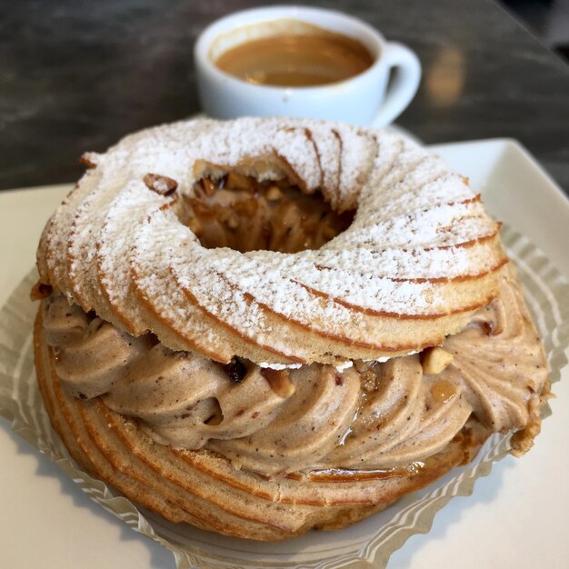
approx. length of the white ceramic cup = 7.4 centimetres
the dessert breadth = 8.7 centimetres
object length the crema on coffee = 5.5 centimetres
range the crema on coffee at (x=297, y=58) to the white ceramic cup at (x=312, y=99) = 4.3 centimetres
more distant: the white ceramic cup or the dessert = the white ceramic cup
